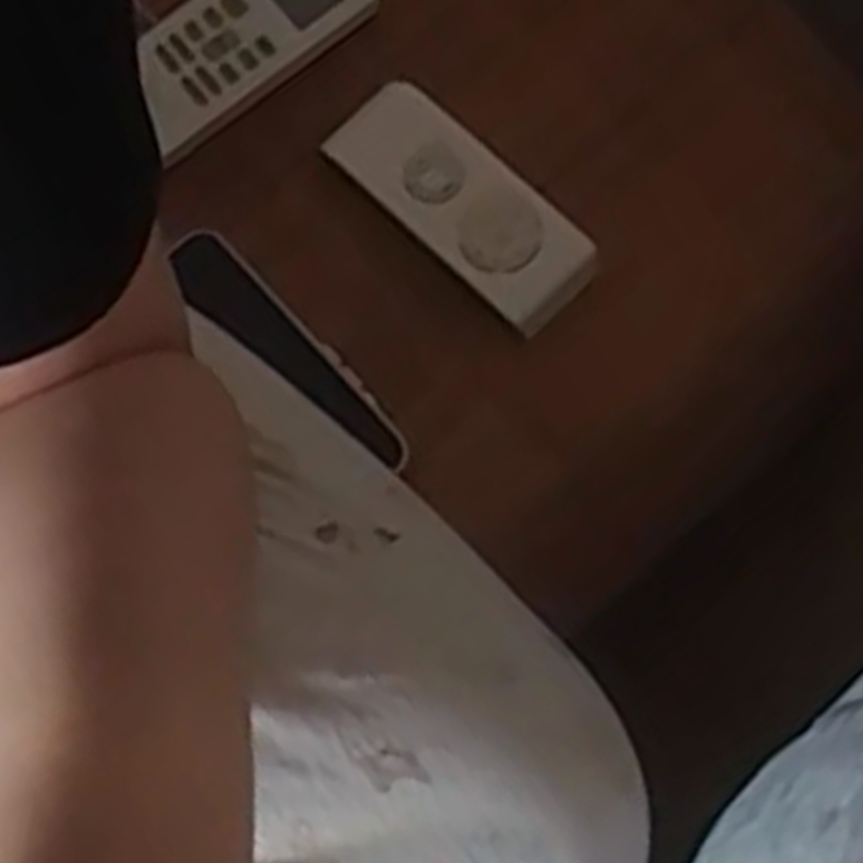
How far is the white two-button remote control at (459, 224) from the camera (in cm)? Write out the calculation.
Edges: (360, 107), (571, 299)
Physical size across the line of sight ≈ 12.3 cm
Apparent size = √((571 − 360)² + (299 − 107)²) = 285 px
Focal length ≈ 1500 px
Distance = focal length × physical size ÷ apparent size = 1500 × 12.3 ÷ 285 = 64.7 cm
